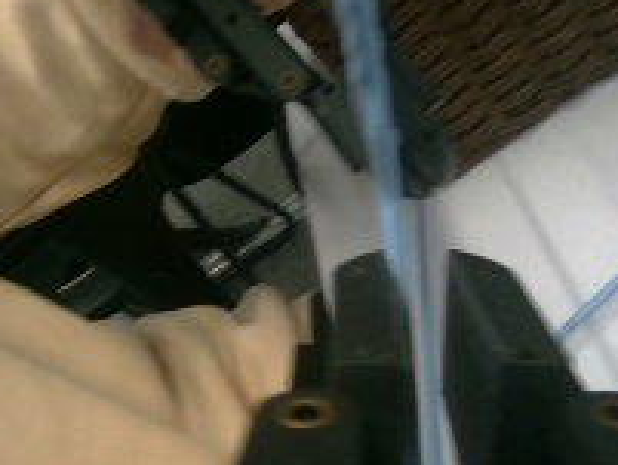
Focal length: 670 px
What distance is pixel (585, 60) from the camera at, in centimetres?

31.6 cm.

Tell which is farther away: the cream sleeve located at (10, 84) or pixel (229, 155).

Pixel (229, 155).

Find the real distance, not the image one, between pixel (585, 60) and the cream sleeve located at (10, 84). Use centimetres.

29.0 cm.

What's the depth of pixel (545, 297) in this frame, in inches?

11.3 in.

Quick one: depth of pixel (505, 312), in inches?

3.3 in.

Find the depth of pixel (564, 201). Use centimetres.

30.7 cm.

